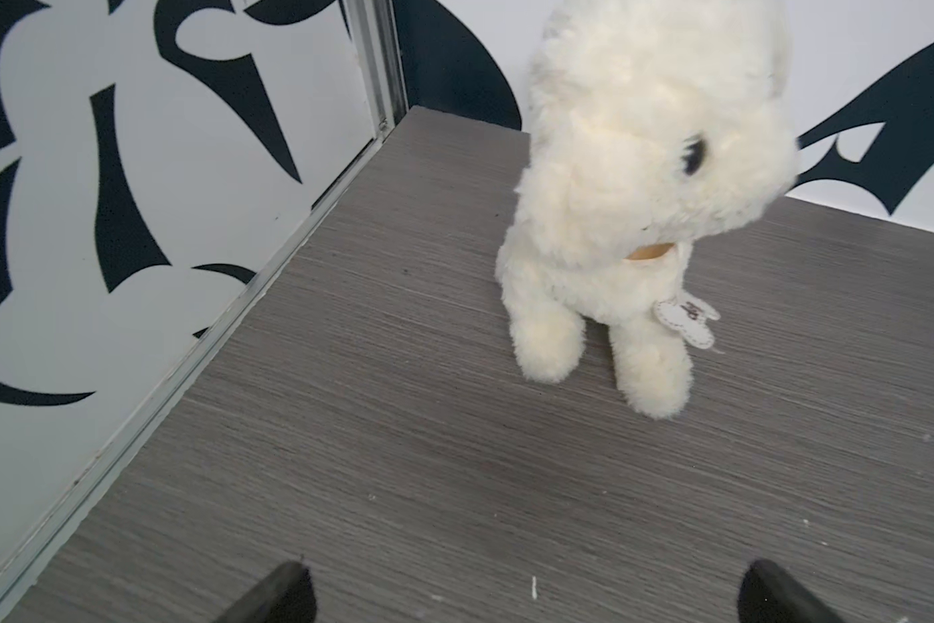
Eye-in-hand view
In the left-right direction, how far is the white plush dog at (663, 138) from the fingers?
Right 5.1 cm.

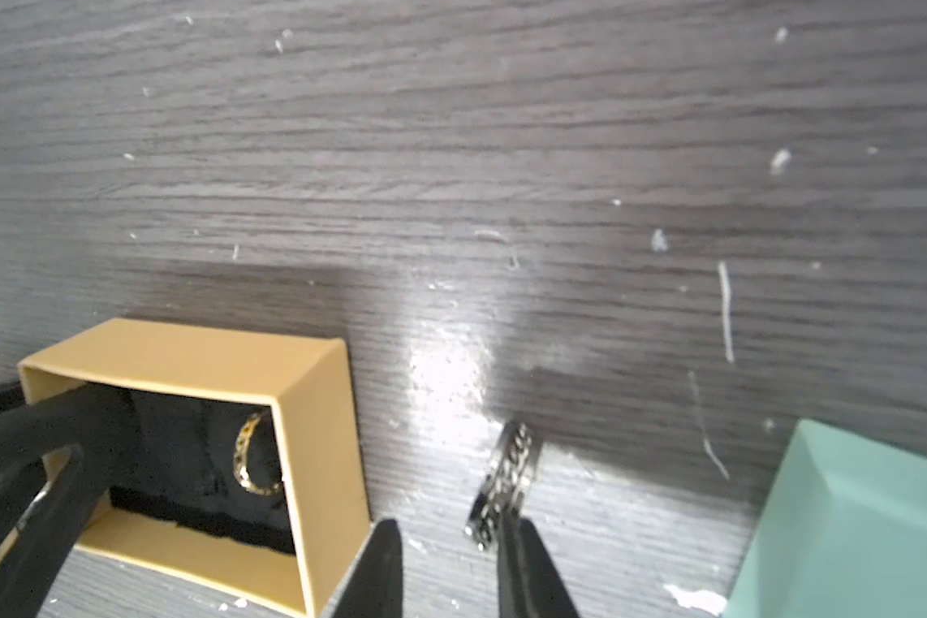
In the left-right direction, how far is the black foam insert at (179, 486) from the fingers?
Left 7.3 cm.

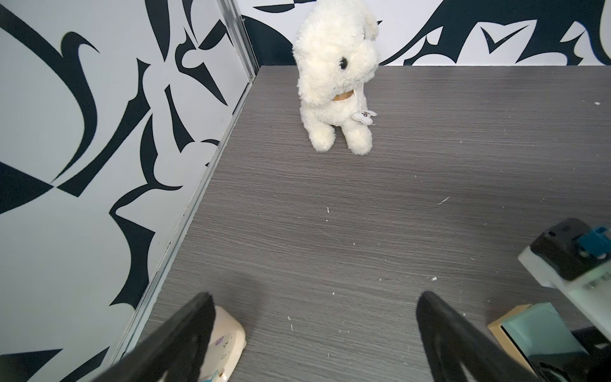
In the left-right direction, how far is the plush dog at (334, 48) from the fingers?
Right 2.8 cm.

